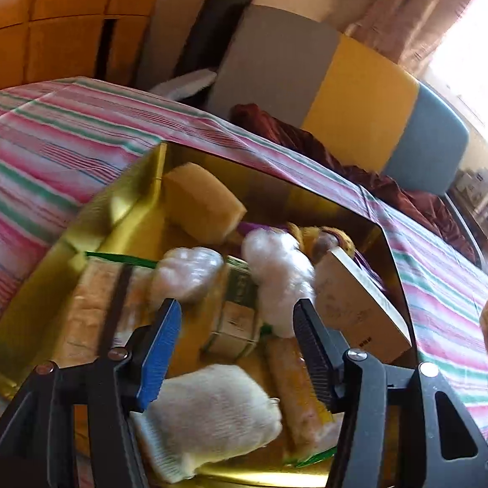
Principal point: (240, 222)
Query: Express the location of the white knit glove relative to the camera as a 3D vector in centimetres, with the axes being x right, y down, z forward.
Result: [-1.1, 8.3, 10.1]
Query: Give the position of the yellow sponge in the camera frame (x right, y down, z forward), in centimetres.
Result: [-2.8, -2.8, 21.3]
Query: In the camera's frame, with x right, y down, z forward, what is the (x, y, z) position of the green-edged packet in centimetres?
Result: [4.1, 9.8, 14.4]
